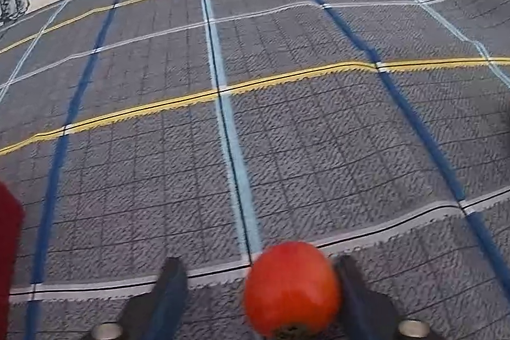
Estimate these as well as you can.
Question: How wide is the small red fruit near (291, 287), for grasping purposes?
(1) 3.0cm
(2) 4.3cm
Answer: 1

Question: Guess how far the small red fruit near (291, 287) is from the lens.
(1) 17.9cm
(2) 9.6cm
(3) 5.1cm
Answer: 2

